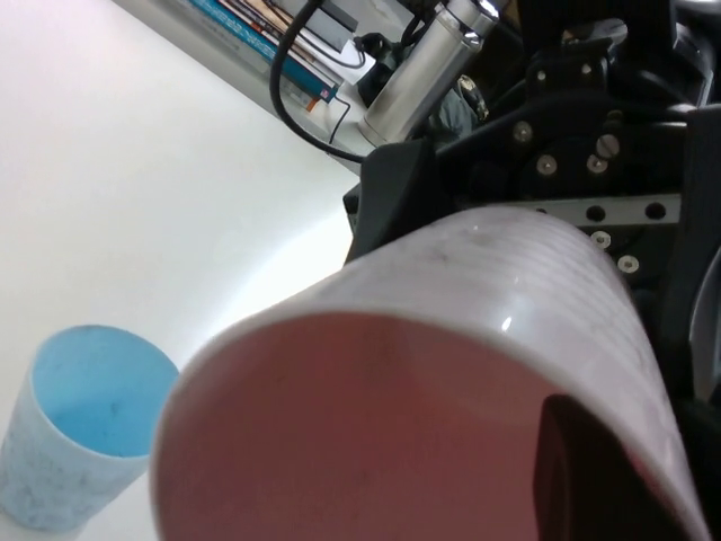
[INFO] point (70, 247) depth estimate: 47.6 centimetres
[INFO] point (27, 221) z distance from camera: 47.1 centimetres
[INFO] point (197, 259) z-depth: 54.6 centimetres
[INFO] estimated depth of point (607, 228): 16.8 centimetres
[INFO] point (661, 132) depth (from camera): 16.3 centimetres
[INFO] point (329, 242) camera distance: 68.4 centimetres
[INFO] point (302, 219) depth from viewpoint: 68.7 centimetres
